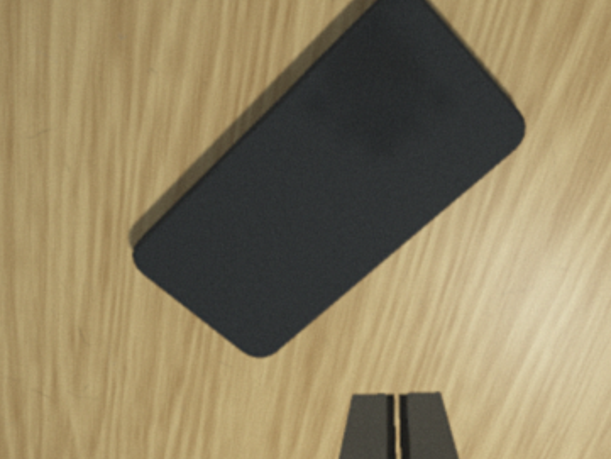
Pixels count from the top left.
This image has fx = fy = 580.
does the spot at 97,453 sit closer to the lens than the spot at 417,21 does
no
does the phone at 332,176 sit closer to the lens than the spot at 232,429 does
yes
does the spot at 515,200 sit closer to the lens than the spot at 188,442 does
yes
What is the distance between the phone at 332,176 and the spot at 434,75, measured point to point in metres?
0.050 meters
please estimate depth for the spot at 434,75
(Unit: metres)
0.189 meters
